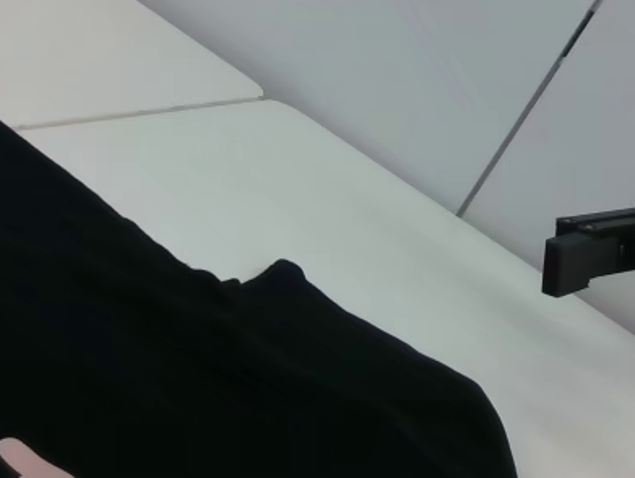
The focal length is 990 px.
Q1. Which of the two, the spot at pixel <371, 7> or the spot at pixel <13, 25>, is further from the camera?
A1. the spot at pixel <371, 7>

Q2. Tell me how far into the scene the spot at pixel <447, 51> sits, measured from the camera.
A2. 821 mm

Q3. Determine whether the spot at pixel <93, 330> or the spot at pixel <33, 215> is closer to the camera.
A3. the spot at pixel <93, 330>

